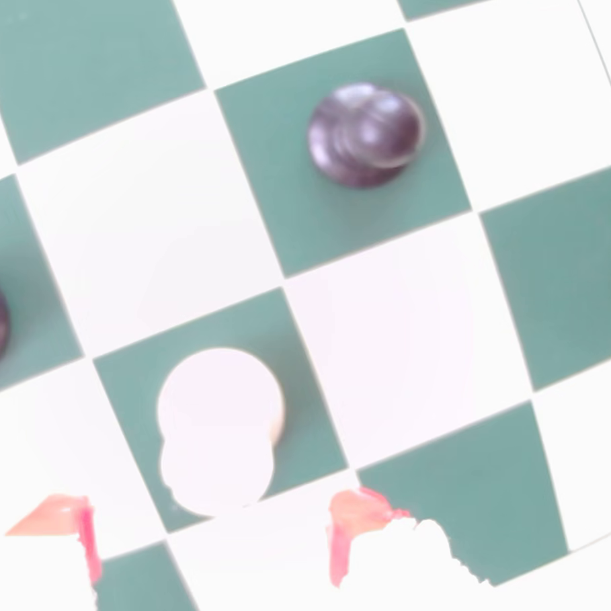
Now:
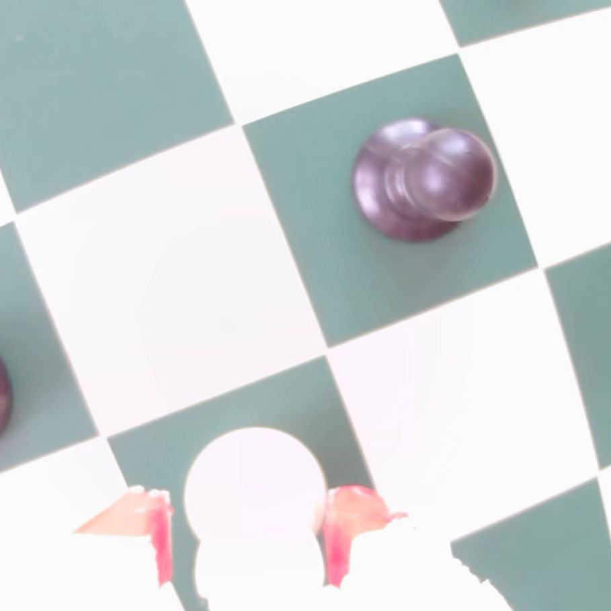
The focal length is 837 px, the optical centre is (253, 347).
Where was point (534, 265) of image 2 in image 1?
[468, 209]
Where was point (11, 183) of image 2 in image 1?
[12, 142]
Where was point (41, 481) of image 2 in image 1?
[35, 399]
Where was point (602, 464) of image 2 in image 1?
[536, 388]
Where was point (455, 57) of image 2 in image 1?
[401, 31]
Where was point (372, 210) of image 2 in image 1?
[323, 161]
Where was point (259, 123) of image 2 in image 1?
[228, 88]
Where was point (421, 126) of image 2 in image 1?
[369, 89]
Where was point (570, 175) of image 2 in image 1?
[502, 131]
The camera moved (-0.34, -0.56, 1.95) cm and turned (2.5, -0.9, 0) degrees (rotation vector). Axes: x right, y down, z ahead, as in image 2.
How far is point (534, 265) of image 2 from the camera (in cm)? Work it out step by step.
Same point in image 1: (468, 209)
Lens distortion: too large to triangulate
Estimated depth ≈ 12.6 cm
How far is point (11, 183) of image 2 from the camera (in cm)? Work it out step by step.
Same point in image 1: (12, 142)
Lens distortion: too large to triangulate
Estimated depth ≈ 12.3 cm
